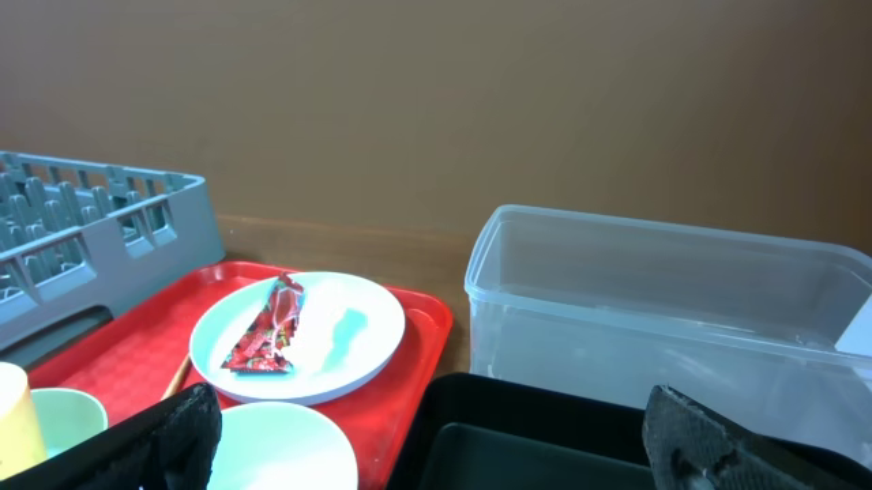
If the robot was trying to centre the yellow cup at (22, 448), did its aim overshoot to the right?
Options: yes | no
yes
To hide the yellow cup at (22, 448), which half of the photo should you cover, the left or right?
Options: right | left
left
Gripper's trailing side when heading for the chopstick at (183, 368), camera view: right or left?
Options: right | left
right
